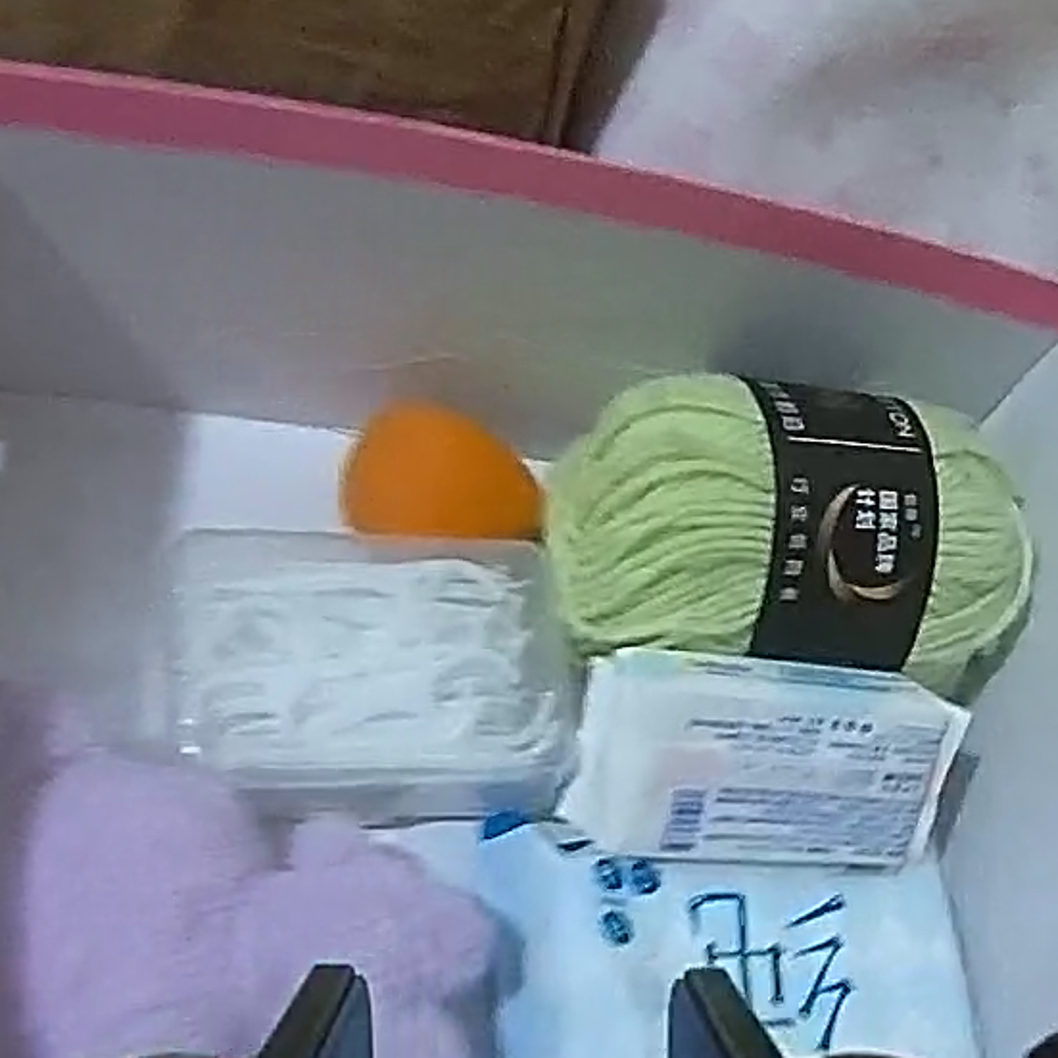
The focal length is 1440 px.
Q: In the camera image, which way does the gripper travel when it goes straight from the orange ball at pixel 421,473 over to the green yarn ball at pixel 657,507: left or right?
A: right
Q: If I put my fingers on the right side of the orange ball at pixel 421,473, from the camera's view, are they between the orange ball at pixel 421,473 and the green yarn ball at pixel 657,507?
A: yes
